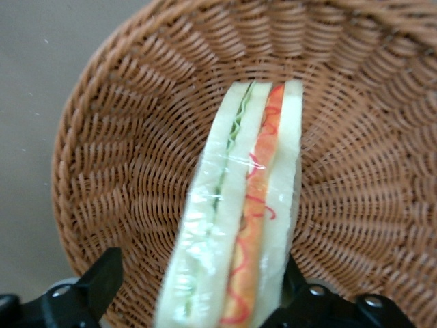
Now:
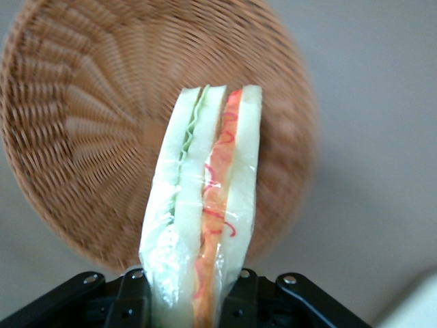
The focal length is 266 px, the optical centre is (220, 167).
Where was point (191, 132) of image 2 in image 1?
moved
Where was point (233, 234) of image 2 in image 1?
moved
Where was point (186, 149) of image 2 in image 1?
moved
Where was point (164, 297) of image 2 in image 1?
moved
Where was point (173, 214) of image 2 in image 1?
moved
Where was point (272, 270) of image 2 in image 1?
out of view
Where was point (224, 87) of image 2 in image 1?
moved
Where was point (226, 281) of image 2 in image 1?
moved
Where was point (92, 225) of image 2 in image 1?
[145, 298]
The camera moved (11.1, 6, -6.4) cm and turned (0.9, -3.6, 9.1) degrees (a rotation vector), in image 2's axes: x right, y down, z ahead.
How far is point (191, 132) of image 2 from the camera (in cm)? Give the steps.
In image 1: it moved, so can't triangulate
Depth by eye ≈ 13.5 cm
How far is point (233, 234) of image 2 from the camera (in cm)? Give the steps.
In image 1: it moved, so can't triangulate
Depth by eye ≈ 11.0 cm
